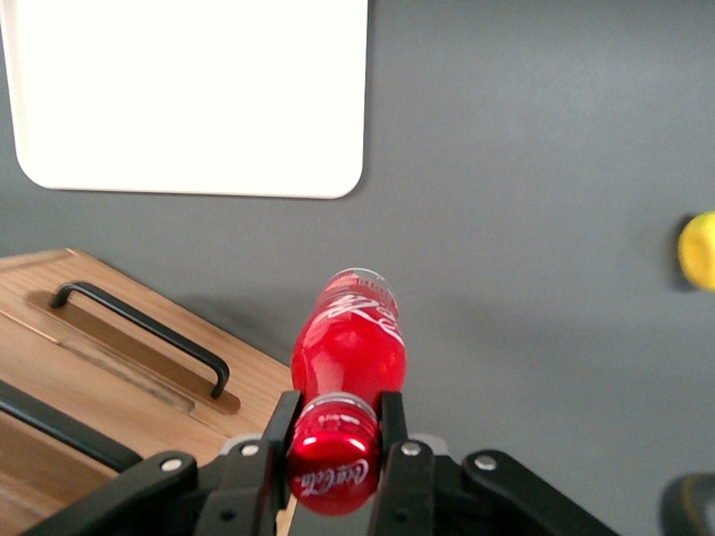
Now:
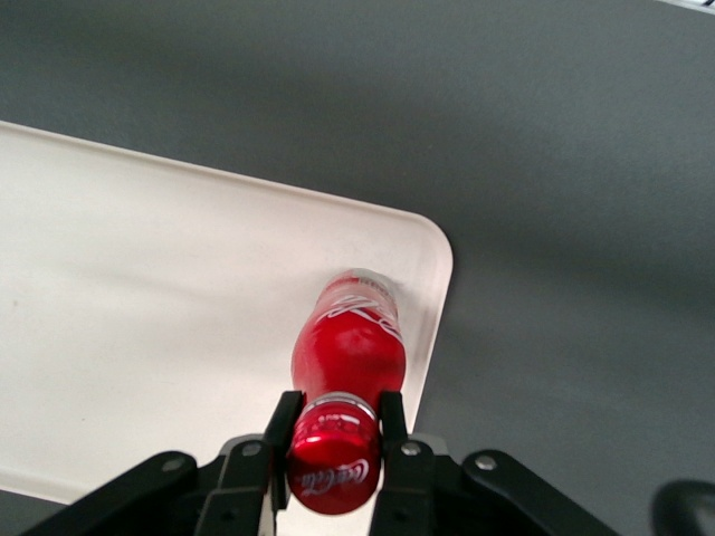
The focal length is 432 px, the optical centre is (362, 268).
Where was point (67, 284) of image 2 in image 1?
[105, 40]
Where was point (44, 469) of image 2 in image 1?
[119, 180]
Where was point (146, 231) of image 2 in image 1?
out of view
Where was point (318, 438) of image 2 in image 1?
moved
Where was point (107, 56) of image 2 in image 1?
out of view
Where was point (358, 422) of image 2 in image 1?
moved
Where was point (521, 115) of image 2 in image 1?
out of view
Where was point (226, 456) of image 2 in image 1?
on the gripper
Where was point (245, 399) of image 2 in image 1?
[244, 100]
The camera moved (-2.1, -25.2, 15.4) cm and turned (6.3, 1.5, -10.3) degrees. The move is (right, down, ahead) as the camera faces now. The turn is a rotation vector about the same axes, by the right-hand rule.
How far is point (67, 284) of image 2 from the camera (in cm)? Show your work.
Same point in image 1: (105, 40)
Lens distortion: small
With the camera's turn undone = (105, 40) rotated by (-6.3, -1.5, 10.3) degrees = (143, 54)
Shift in y = 54 − 284 = -230 px
Pixels from centre = 54 − 268 = -214 px
Depth = (focal length × move down − pixels from centre × move ahead) ÷ shift = (432 × (-25.2) − (-214) × 15.4) ÷ (-230) = (-10886.4 − (-3295.6)) ÷ (-230) = -7590.8 ÷ (-230) = 33.0 cm
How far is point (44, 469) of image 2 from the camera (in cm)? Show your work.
Same point in image 1: (119, 180)
Lens distortion: small
With the camera's turn undone = (119, 180) rotated by (-6.3, -1.5, 10.3) degrees = (125, 185)
Shift in y = 185 − 469 = -284 px
Pixels from centre = 185 − 268 = -83 px
Depth = (focal length × move down − pixels from centre × move ahead) ÷ shift = (432 × (-25.2) − (-83) × 15.4) ÷ (-284) = (-10886.4 − (-1278.2)) ÷ (-284) = -9608.2 ÷ (-284) = 33.8 cm
